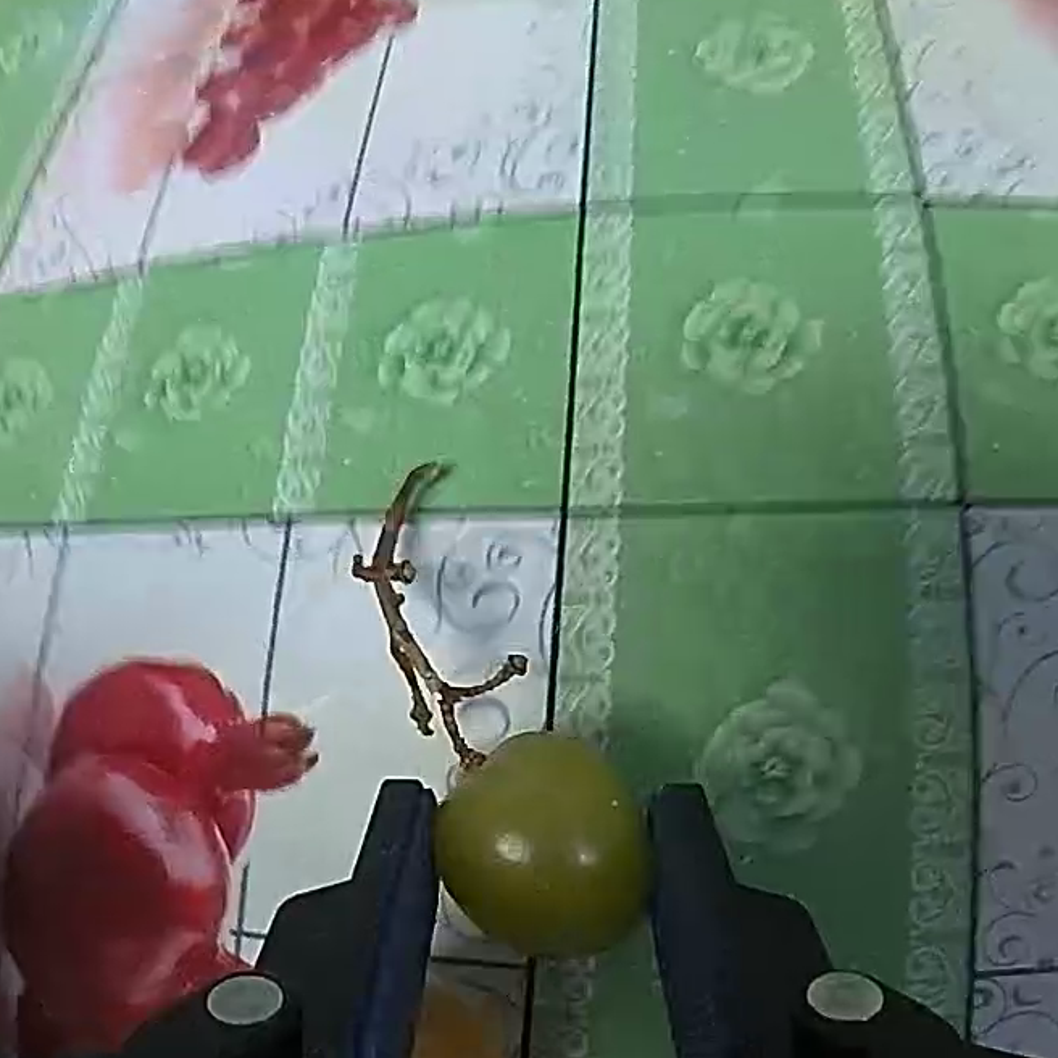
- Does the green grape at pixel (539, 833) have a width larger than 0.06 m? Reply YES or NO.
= NO
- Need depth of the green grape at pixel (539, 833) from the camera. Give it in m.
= 0.113
